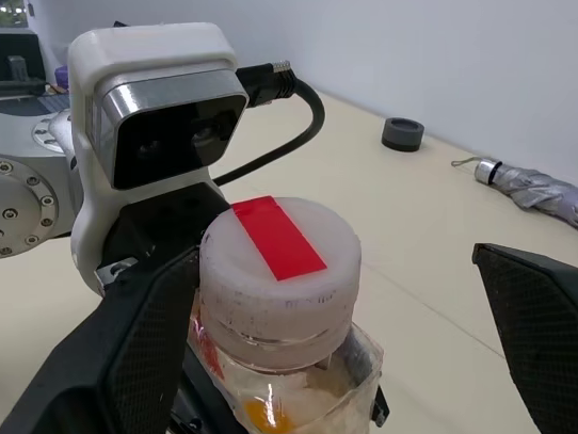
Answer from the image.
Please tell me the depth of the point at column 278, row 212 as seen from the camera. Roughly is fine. 12 centimetres
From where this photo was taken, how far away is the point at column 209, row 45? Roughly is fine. 13 centimetres
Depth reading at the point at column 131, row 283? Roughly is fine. 8 centimetres
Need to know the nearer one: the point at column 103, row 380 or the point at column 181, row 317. the point at column 103, row 380
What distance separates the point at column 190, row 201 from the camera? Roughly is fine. 17 centimetres
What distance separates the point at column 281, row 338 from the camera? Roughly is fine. 10 centimetres
